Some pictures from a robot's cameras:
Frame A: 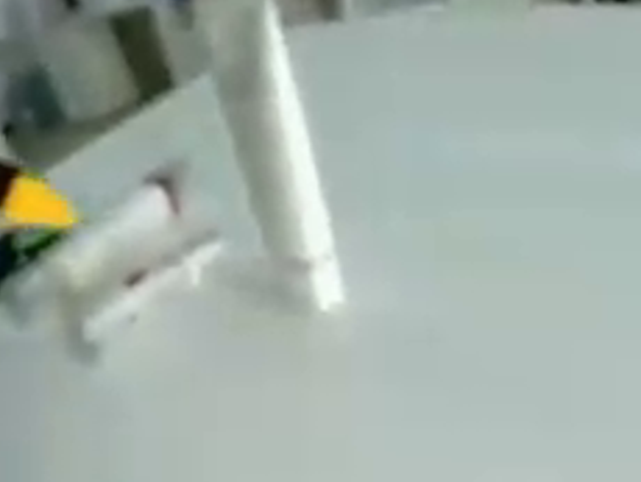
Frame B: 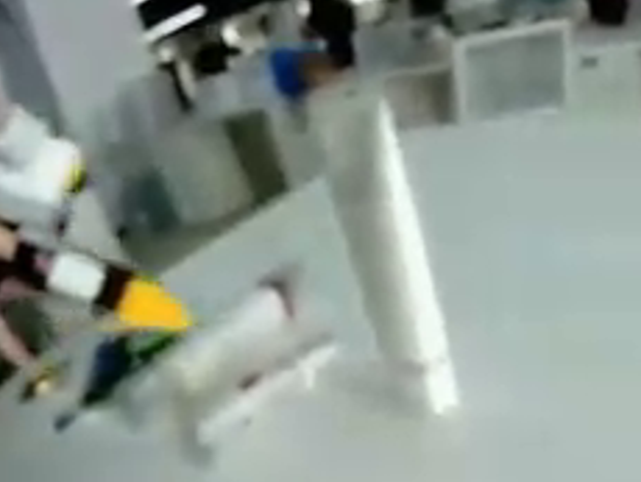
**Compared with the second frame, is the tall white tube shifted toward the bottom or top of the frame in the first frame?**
top

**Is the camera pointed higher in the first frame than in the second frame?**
no

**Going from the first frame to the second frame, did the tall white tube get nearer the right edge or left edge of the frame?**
right edge

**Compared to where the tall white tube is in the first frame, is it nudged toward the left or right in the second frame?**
right

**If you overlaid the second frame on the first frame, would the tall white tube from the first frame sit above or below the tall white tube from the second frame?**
above

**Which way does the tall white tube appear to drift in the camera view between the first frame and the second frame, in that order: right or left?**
right

